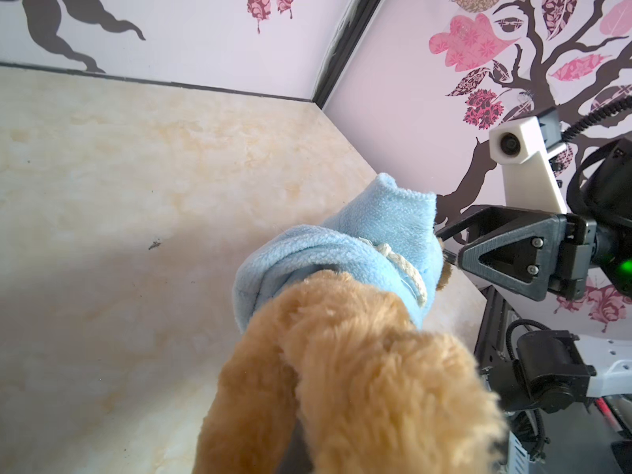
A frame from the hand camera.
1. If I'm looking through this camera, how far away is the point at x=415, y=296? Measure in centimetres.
Approx. 14.7 centimetres.
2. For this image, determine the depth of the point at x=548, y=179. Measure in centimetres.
Approx. 20.3 centimetres.
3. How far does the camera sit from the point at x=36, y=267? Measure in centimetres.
Approx. 26.0 centimetres.
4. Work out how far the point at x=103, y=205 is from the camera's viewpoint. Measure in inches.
Approx. 12.5 inches.
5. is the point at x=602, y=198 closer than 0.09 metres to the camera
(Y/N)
N.
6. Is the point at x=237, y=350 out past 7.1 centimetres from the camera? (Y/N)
Y.
